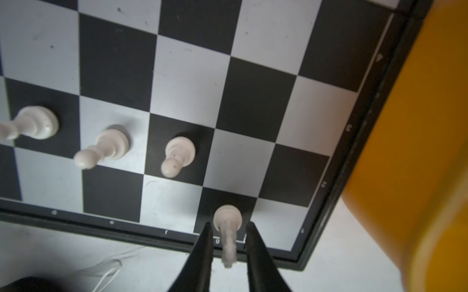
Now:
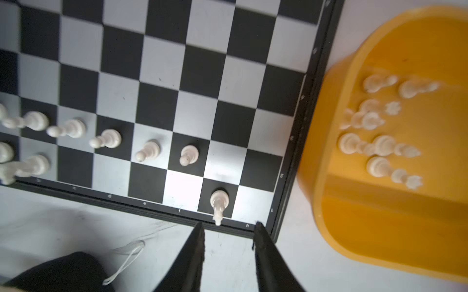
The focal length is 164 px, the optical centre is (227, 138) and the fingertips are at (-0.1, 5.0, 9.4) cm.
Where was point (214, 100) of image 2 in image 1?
[224, 56]
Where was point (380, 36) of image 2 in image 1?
out of view
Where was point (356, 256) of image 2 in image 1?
out of view
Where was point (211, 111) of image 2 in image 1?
[217, 77]
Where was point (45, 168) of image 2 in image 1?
out of view
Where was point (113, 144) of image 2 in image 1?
[43, 133]
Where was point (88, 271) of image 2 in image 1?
out of view
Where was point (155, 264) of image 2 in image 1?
[138, 286]
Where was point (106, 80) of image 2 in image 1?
[11, 6]
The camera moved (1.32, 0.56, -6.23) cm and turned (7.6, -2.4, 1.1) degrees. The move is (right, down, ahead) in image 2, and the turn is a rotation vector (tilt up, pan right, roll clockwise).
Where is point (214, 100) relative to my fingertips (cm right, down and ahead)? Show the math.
Same point in image 1: (224, 56)
Lens distortion: small
With the camera's turn undone = (224, 56) rotated by (-7.6, 2.4, -1.1) degrees = (230, 82)
Shift in y = 82 - 100 = -18 px
Pixels from centre = 82 - 138 = -56 px
Depth = (focal length * move down - pixels from centre * move ahead) / shift = (164 * 0.56 - (-56) * (-6.23)) / (-18) = (91.84 - 348.88) / (-18) = -257.04 / (-18) = 14.3 cm
Right of the camera: about -1.1 cm
Down from the camera: about -3.1 cm
From the fingertips = (right, down, depth) - fingertips = (-1.1, -3.1, 14.3) - (-0.1, 5.0, 9.4) = (-1.0, -8.1, 4.9) cm
Between the fingers? no
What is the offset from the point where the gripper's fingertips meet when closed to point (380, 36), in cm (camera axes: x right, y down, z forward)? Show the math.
Same point in image 1: out of view, so can't triangulate
Depth by eye: about 9.7 cm
Right of the camera: about 9.1 cm
Down from the camera: about -5.6 cm
From the fingertips = (right, down, depth) - fingertips = (9.1, -5.6, 9.7) - (-0.1, 5.0, 9.4) = (9.2, -10.6, 0.3) cm
Between the fingers? no
